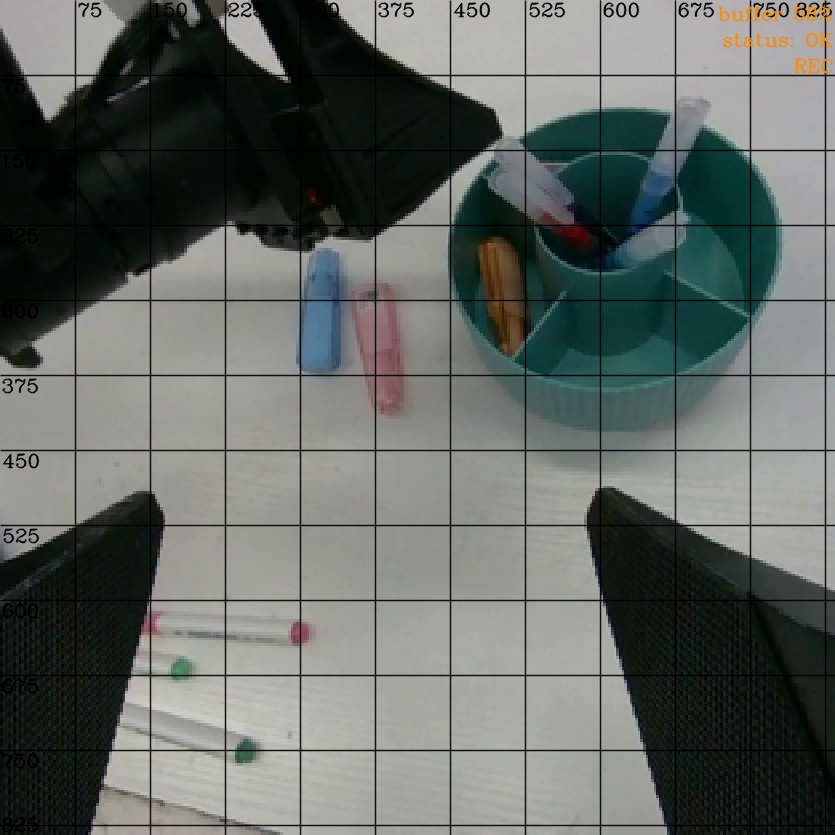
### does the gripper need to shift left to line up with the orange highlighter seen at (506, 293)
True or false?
False.

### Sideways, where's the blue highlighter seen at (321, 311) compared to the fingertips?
3.8 cm to the left.

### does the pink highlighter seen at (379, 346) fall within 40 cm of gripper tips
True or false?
True.

